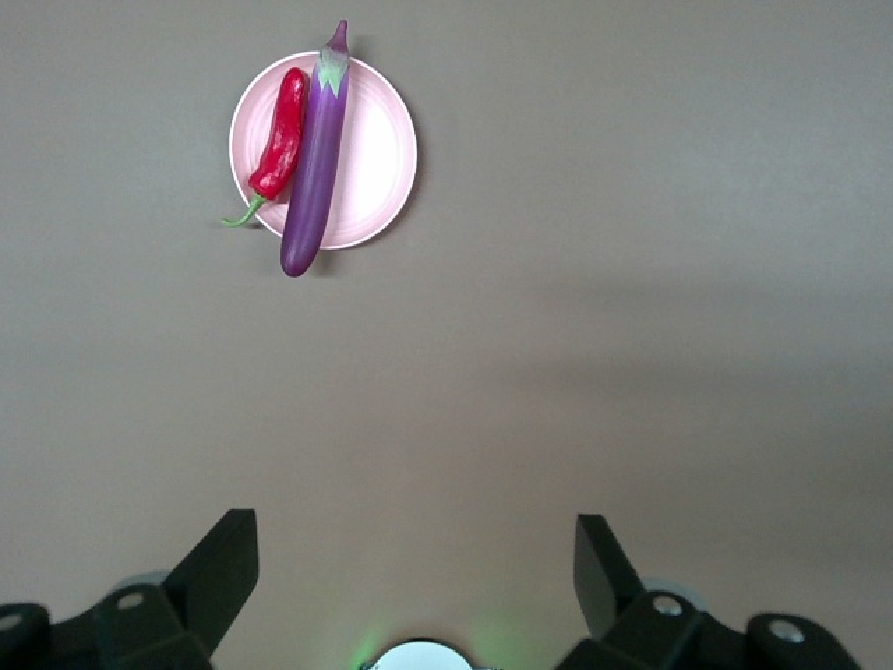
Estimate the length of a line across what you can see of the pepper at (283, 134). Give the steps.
Actual size ≈ 15.7 cm
Edges: (246, 223), (306, 82)
Size in the image = √((306 - 246)² + (223 - 82)²) = 153 px
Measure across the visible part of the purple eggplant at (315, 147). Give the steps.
Actual size ≈ 3.7 cm
Edges: (301, 145), (338, 152)
Size in the image = √((338 - 301)² + (152 - 145)²) = 38 px
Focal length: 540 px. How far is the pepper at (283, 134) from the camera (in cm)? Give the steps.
Depth = focal length · actual size / size in the image = 540 · 15.7 / 153 = 55.4 cm
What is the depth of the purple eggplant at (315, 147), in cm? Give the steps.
Depth = focal length · actual size / size in the image = 540 · 3.7 / 38 = 52.6 cm
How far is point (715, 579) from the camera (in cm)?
68.7
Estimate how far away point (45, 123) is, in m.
0.589
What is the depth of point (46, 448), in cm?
67.6
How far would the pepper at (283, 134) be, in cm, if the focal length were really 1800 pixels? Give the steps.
Depth = focal length · actual size / size in the image = 1800 · 15.7 / 153 = 184.7 cm
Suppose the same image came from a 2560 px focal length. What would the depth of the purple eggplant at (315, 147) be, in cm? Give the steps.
Depth = focal length · actual size / size in the image = 2560 · 3.7 / 38 = 249.3 cm
